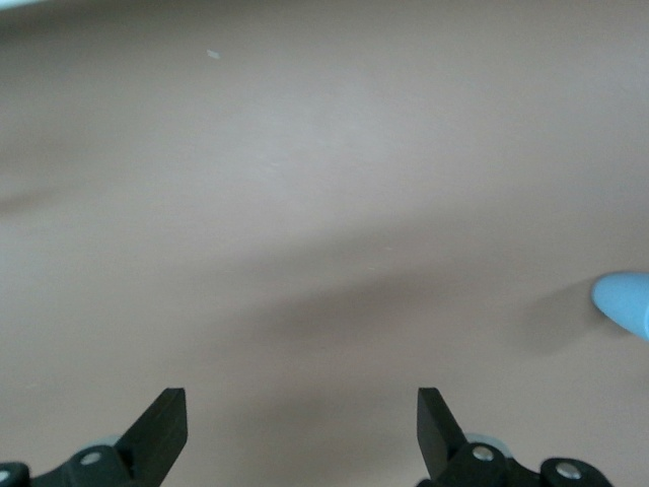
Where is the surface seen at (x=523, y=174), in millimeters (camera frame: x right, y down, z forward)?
(246, -93, 490)

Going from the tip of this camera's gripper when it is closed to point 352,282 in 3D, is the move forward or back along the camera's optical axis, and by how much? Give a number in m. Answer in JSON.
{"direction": "forward", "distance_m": 0.345}

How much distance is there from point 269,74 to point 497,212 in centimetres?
32.9

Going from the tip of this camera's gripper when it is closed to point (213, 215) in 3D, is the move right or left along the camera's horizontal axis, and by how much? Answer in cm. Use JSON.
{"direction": "left", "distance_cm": 13.2}

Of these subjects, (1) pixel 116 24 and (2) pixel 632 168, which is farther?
(2) pixel 632 168

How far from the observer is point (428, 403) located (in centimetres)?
13.5

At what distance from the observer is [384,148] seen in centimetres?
48.1

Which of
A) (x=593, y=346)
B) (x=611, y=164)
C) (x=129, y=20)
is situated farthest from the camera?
(x=593, y=346)

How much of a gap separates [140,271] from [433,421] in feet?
1.532

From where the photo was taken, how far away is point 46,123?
18.46 inches

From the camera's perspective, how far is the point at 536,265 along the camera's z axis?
51.0cm

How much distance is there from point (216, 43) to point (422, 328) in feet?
1.429

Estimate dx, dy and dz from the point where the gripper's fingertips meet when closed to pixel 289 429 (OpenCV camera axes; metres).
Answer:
(-0.043, 0.190, 0.378)

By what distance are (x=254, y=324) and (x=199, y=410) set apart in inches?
5.79

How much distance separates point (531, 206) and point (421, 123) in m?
0.177

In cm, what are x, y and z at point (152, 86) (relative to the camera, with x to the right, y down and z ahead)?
(-20.8, -19.2, 46.4)

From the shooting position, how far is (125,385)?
52.7cm

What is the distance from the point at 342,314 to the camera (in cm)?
51.6

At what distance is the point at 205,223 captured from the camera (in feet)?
1.617

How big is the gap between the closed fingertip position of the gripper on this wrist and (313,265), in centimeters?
34.2

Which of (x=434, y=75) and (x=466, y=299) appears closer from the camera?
(x=434, y=75)

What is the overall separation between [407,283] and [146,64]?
1.361 ft

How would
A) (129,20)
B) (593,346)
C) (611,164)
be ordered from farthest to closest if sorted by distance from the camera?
(593,346) → (611,164) → (129,20)

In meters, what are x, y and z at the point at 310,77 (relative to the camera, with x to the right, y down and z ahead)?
(-0.020, -0.203, 0.466)

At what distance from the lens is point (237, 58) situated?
1.513 feet

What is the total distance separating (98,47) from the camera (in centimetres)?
45.6
